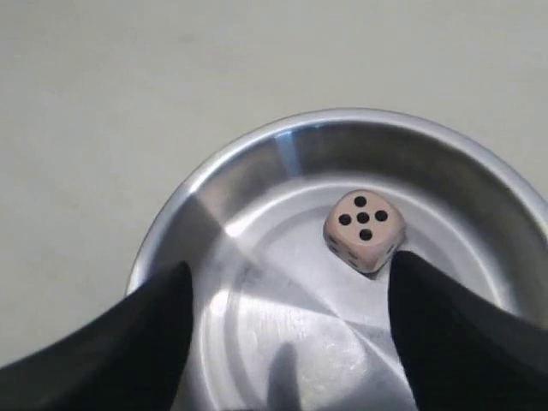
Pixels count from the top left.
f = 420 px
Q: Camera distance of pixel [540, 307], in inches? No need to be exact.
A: 7
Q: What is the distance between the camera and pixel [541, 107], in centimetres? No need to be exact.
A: 24
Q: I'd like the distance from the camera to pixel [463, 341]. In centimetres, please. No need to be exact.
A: 8
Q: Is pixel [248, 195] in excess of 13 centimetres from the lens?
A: Yep.
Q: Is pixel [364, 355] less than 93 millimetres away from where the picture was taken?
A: Nope.
